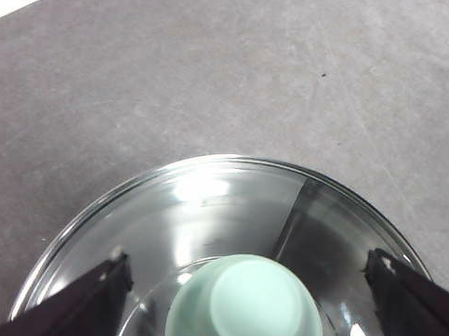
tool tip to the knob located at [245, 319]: 1.6 cm.
